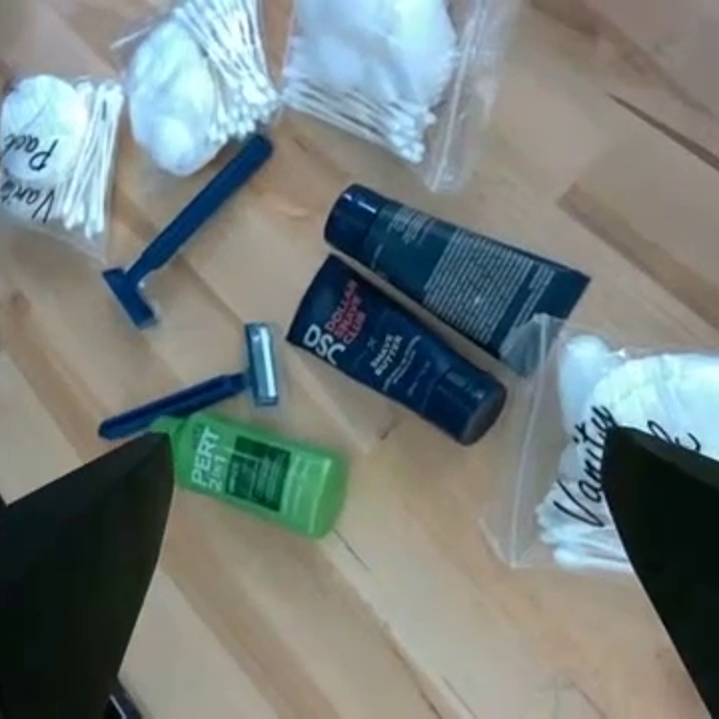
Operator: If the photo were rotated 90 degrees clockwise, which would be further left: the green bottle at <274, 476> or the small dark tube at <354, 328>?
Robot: the green bottle
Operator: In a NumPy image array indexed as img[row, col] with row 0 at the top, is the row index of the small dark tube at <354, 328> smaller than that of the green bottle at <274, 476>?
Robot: yes
